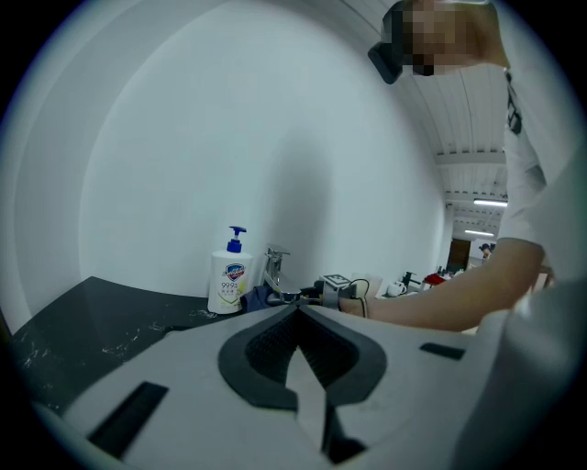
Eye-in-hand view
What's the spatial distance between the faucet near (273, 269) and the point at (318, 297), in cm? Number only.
12.1
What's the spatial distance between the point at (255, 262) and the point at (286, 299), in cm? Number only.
18.6
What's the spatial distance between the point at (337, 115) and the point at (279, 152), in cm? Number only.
34.9
